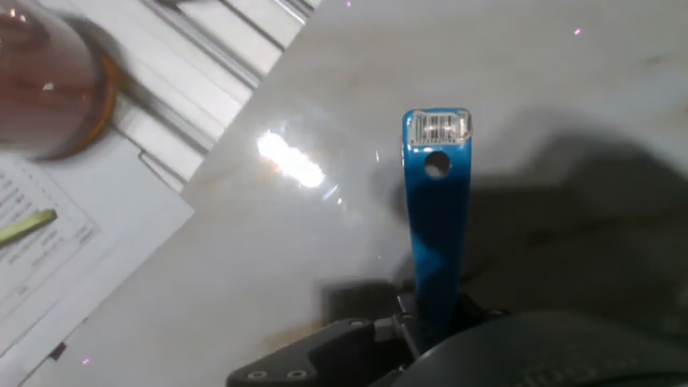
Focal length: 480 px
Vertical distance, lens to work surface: 0.26 meters.
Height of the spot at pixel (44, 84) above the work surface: 0.05 meters.
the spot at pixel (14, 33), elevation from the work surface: 0.06 meters.
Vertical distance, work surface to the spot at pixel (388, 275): 0.00 meters.
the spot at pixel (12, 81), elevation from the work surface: 0.06 meters.
